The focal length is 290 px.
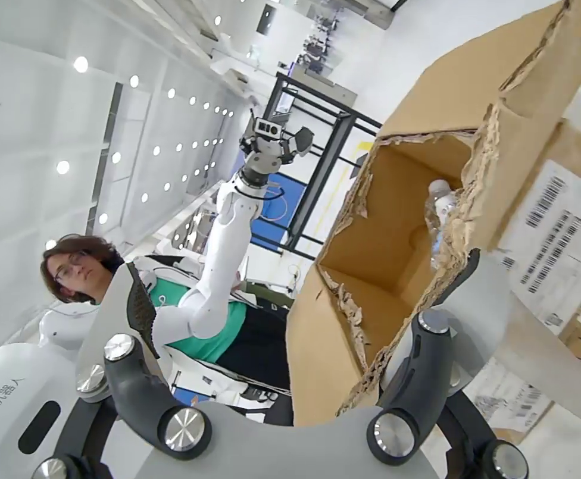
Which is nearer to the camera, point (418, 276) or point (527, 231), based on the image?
point (527, 231)

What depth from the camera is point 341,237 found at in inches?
18.67

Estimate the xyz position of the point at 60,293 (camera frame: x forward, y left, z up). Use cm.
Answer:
(99.6, 80.7, -18.8)

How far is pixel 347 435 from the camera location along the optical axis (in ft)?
0.189

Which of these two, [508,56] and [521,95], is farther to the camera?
[508,56]

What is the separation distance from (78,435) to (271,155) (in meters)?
0.545

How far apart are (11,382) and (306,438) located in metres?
0.489

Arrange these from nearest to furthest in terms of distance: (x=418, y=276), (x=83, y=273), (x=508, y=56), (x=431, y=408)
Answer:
(x=431, y=408) < (x=508, y=56) < (x=418, y=276) < (x=83, y=273)

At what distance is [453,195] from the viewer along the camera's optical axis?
38.7 centimetres

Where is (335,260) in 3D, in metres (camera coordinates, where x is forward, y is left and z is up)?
(0.489, -0.069, -0.038)

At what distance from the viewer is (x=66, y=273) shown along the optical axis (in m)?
0.965

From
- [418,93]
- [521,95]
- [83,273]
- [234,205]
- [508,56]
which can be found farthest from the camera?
[83,273]

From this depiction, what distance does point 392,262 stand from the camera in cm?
49.8

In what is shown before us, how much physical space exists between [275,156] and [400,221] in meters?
0.272

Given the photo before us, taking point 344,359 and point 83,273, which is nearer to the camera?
point 344,359

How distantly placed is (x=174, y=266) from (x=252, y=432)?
1191mm

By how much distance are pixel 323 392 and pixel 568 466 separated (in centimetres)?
21.3

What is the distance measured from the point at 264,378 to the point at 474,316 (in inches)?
43.36

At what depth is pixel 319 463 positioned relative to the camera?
5.3cm

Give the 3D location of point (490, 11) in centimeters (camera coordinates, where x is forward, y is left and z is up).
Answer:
(169.4, -129.6, 148.9)

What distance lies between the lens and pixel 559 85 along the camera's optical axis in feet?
0.513

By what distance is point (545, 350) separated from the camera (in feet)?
0.604

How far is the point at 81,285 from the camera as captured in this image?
38.47 inches
